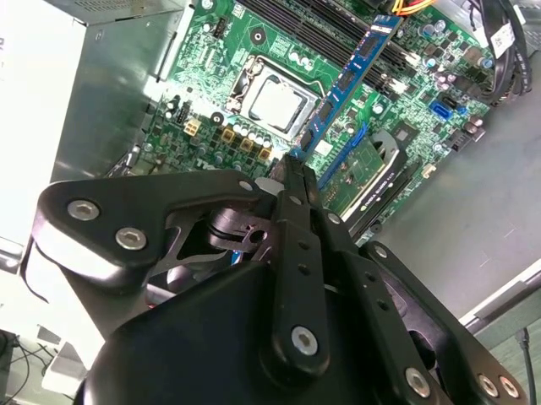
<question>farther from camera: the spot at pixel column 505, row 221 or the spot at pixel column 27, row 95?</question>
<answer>the spot at pixel column 505, row 221</answer>
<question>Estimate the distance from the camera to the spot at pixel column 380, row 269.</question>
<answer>11cm</answer>
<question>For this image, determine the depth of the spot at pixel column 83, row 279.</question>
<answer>7cm</answer>
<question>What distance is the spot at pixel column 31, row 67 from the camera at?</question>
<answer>13cm</answer>
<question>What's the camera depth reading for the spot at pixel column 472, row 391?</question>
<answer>8cm</answer>
